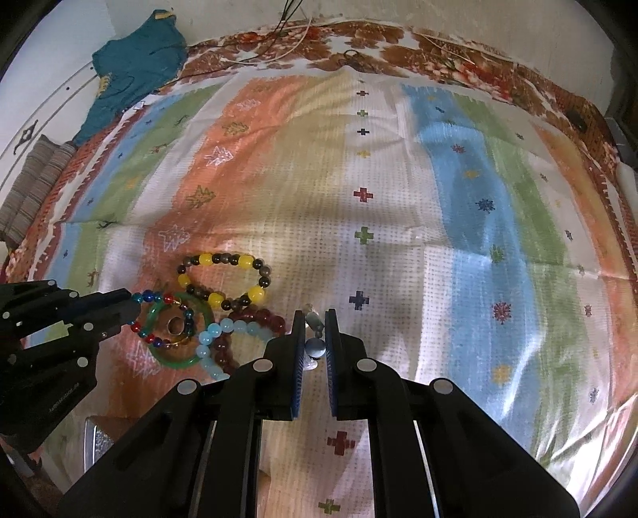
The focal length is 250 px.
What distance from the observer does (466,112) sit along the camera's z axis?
330 mm

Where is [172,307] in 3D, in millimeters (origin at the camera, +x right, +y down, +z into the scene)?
(-140, 44, 201)

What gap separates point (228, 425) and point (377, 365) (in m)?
0.052

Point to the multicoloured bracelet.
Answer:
(159, 318)

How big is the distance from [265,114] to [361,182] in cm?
20.7

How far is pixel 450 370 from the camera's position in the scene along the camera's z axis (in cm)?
16.3

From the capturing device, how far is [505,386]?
0.149 meters

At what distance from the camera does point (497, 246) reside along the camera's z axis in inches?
8.00

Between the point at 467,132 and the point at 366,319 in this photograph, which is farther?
the point at 467,132

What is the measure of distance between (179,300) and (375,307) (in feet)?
0.579

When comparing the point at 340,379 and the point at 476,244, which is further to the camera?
the point at 476,244

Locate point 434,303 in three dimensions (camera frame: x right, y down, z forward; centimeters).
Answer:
(9.5, 3.5, 18.5)

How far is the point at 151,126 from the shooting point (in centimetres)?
36.3

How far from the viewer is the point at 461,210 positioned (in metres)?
0.226

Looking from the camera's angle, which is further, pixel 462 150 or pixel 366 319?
pixel 462 150

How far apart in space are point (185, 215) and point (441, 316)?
281 mm

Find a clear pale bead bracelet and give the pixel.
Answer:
(314, 344)

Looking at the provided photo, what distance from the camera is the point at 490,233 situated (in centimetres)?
20.9

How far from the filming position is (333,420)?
0.152 meters
